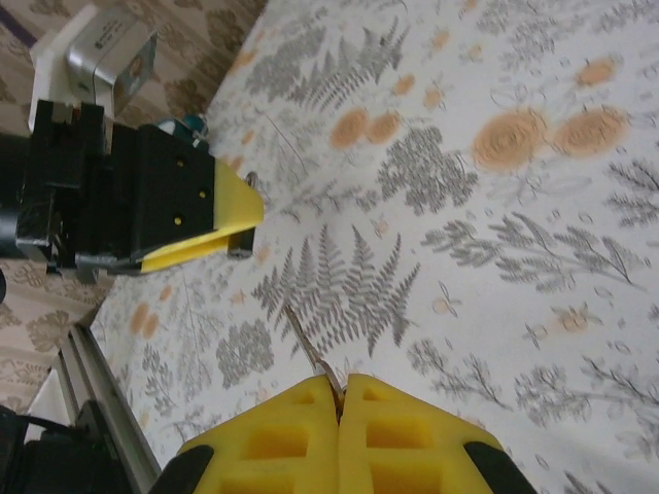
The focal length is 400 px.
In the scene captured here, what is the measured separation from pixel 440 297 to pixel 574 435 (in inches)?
3.42

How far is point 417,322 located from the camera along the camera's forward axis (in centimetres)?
22.3

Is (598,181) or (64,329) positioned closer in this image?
(598,181)

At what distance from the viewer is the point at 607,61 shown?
21.1 centimetres

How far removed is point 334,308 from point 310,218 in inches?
3.50

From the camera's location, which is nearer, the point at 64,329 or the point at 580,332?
the point at 580,332

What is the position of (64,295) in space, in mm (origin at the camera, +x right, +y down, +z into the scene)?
(-415, 76, 616)

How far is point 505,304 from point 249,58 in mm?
538

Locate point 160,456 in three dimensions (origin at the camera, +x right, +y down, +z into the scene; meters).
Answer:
(-0.144, 0.175, 0.333)

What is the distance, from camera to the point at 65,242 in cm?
16.3

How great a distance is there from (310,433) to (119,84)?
198mm

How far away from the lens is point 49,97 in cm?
18.1

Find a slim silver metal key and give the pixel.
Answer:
[307,342]

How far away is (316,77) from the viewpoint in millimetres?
423

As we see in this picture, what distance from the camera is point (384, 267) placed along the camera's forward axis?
25.5 cm

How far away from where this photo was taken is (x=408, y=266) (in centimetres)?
24.3

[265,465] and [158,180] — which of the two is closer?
[265,465]

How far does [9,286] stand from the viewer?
22.47 inches
